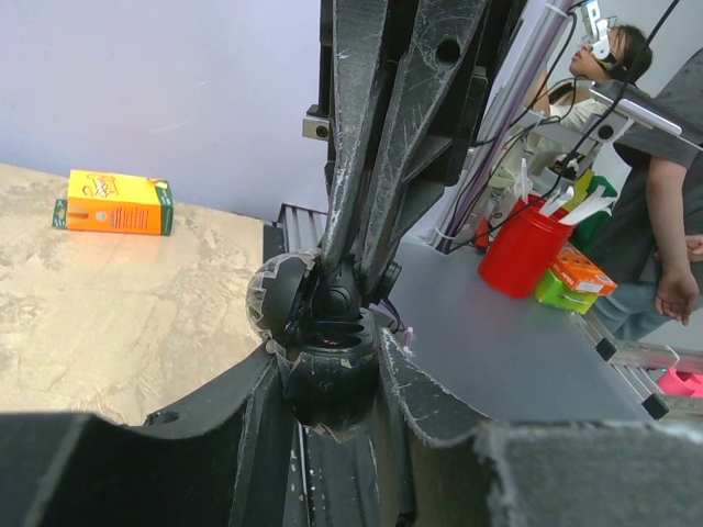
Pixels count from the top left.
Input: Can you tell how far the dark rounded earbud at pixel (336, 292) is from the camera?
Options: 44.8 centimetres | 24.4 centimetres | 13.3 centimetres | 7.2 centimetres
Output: 13.3 centimetres
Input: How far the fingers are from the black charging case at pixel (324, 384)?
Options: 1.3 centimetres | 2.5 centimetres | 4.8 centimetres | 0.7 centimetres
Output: 4.8 centimetres
